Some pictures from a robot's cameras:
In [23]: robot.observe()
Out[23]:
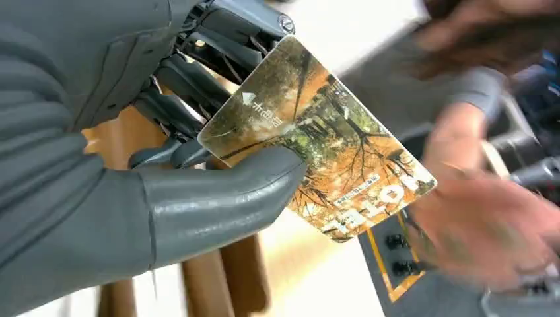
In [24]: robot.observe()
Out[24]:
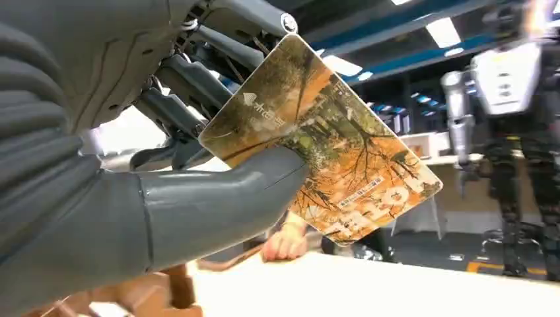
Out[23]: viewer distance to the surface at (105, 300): 18.1 centimetres
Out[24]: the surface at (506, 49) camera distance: 137.6 centimetres
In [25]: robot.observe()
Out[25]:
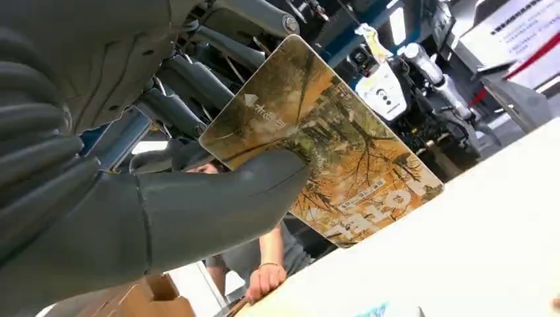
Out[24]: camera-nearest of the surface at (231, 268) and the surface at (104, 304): The surface at (104, 304)
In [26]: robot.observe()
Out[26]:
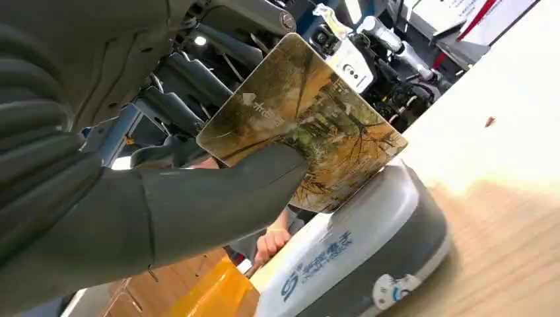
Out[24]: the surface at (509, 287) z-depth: 35.9 centimetres
